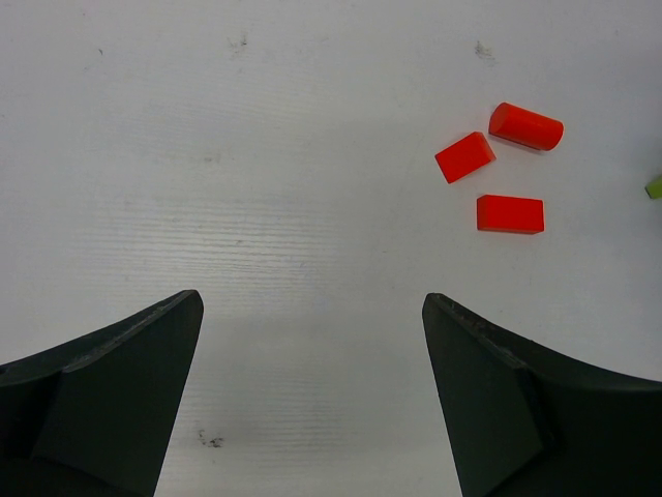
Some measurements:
Is it false that the cylinder at (525,126) sits left of the photo's centre?

yes

Suppose the red blocks gets flicked horizontally so it crosses the whole picture before leaving. Does it go left or right?

left

